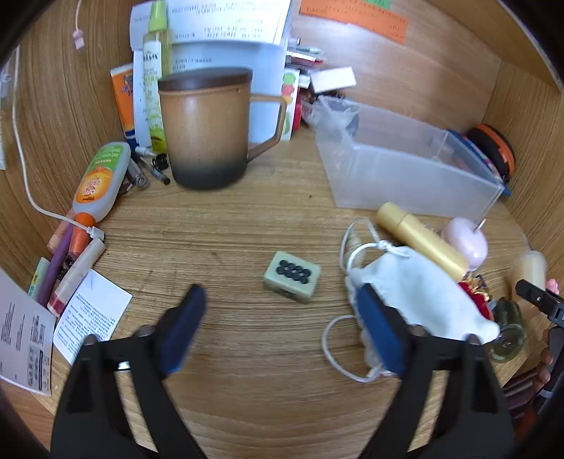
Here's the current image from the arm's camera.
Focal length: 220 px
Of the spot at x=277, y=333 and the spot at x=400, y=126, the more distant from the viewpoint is the spot at x=400, y=126.
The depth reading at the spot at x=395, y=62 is 29.0 cm.
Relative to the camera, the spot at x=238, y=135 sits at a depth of 18.3 cm.
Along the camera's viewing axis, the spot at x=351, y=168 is 17.6 cm out.
